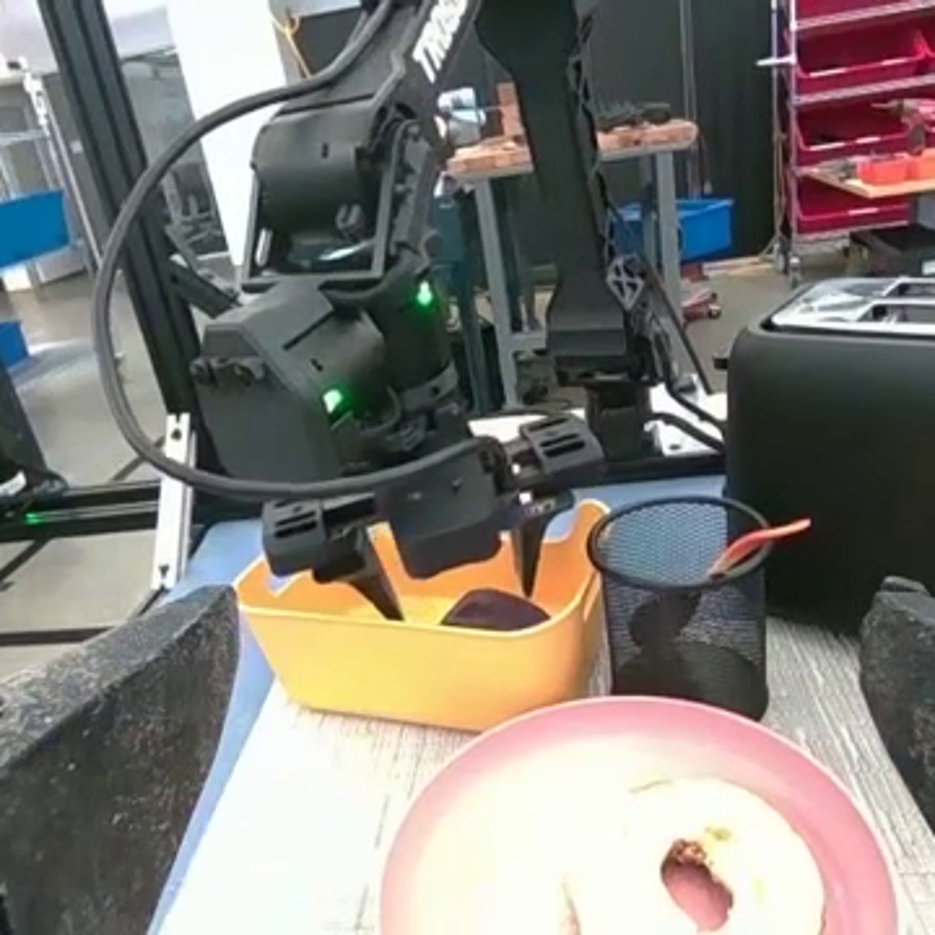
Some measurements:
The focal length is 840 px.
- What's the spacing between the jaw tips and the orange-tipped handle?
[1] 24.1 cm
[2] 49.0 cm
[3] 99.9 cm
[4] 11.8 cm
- [1] 24.1 cm
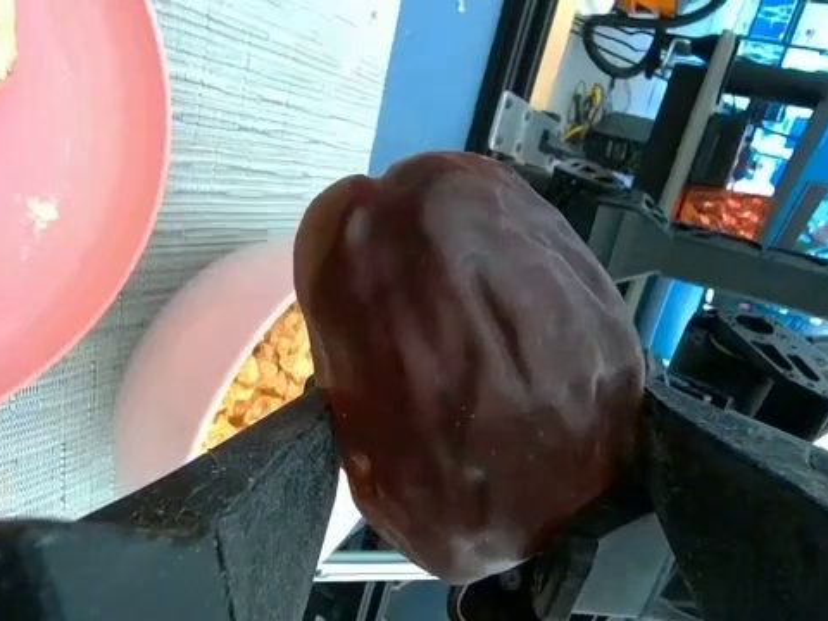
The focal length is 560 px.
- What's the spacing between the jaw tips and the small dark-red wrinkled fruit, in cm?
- 2.5 cm
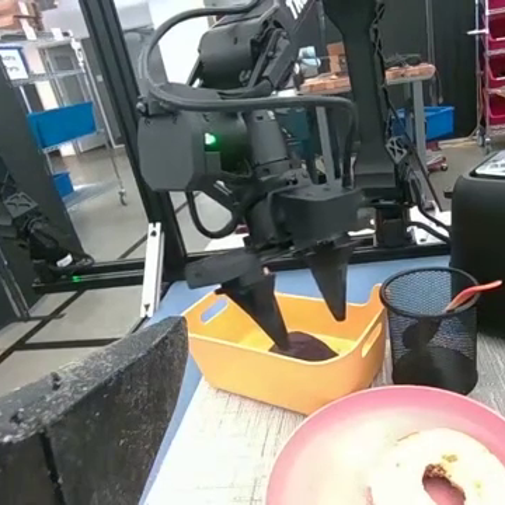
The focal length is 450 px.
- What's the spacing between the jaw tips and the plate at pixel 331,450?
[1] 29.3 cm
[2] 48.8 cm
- [1] 29.3 cm
